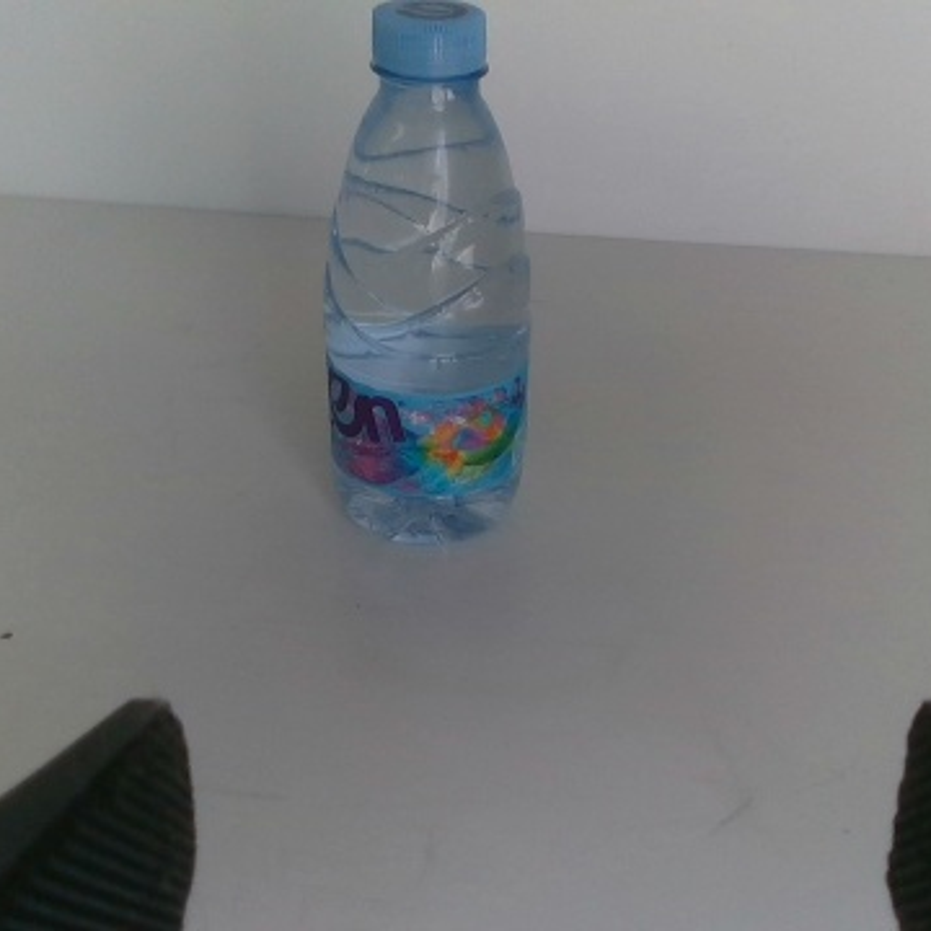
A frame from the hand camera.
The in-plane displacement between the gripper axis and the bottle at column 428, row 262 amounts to 0.9 inches to the left and 0.5 inches up.
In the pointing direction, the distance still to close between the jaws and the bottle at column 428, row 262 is 9.3 inches.
